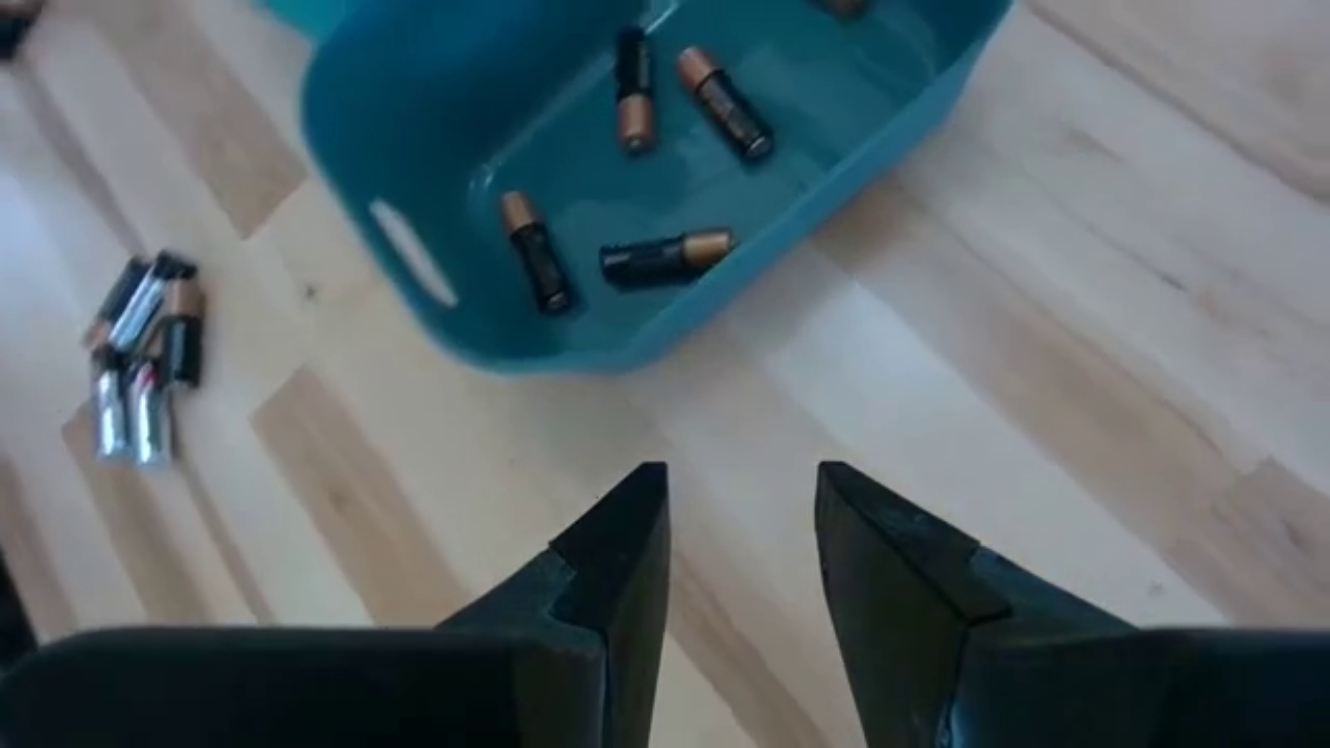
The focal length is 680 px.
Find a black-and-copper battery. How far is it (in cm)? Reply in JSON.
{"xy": [732, 113], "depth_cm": 24.9}
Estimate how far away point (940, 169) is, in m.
0.238
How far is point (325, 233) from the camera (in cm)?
30.7
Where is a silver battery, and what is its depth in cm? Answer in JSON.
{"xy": [150, 402], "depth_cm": 30.0}
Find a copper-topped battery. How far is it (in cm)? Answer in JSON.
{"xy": [528, 235], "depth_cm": 25.9}
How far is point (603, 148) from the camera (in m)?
0.271
